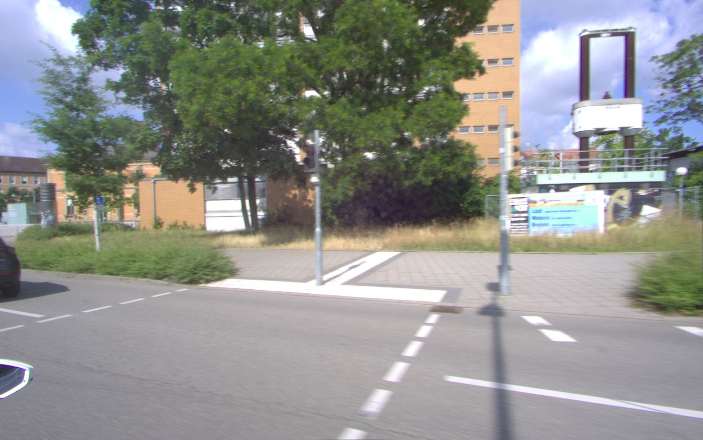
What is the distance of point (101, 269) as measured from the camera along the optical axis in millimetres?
10751

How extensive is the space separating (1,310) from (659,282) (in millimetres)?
11416

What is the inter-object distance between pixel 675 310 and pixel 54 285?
13103 mm

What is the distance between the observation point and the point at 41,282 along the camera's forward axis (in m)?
10.0

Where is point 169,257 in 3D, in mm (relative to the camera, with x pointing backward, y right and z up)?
(-9977, -5071, -808)

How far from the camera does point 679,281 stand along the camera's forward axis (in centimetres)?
556

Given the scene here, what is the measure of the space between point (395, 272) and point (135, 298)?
607 centimetres

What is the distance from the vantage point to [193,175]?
20299 millimetres

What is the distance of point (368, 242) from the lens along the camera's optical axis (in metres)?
15.1

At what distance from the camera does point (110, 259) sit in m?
10.7

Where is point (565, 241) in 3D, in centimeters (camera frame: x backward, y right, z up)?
(-1235, 735, -47)

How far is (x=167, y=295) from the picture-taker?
7831 mm

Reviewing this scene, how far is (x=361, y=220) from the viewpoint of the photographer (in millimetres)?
20705

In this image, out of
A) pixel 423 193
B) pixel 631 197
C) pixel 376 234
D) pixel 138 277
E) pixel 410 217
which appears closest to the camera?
pixel 138 277

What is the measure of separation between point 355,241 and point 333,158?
11.7ft

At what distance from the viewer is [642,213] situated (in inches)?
560

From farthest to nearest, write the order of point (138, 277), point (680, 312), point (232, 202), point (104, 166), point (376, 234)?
point (232, 202)
point (376, 234)
point (104, 166)
point (138, 277)
point (680, 312)

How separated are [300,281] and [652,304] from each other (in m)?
6.97

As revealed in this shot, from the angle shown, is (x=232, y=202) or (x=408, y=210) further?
(x=232, y=202)

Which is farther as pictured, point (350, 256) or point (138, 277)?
point (350, 256)

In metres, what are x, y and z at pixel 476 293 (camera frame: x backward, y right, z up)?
(-7.21, 2.50, -1.29)

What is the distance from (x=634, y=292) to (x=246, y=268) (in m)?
9.63

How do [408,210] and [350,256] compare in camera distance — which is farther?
[408,210]
